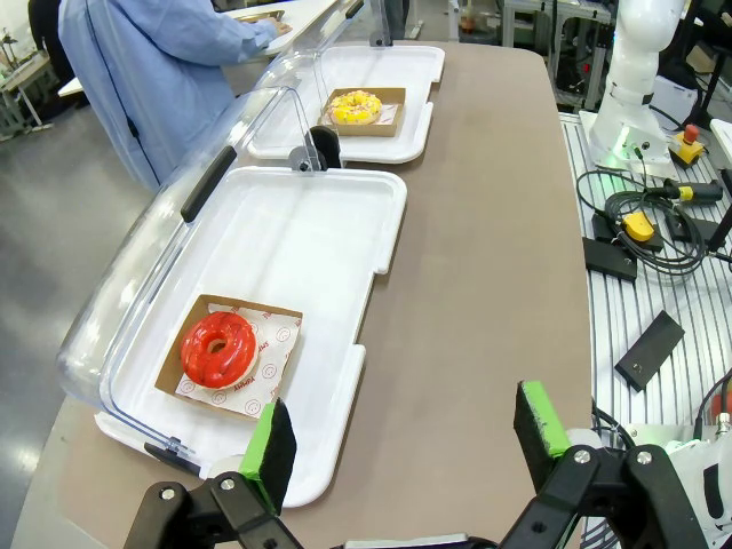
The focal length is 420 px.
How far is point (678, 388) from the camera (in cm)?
50.4
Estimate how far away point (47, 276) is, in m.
1.861
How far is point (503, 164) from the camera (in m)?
0.619
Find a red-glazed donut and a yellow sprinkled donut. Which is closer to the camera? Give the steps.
Red-glazed donut: at (220, 349), depth ≈ 44.3 cm
Yellow sprinkled donut: at (357, 108), depth ≈ 69.6 cm
Depths: 44.3 < 69.6
Closer: red-glazed donut
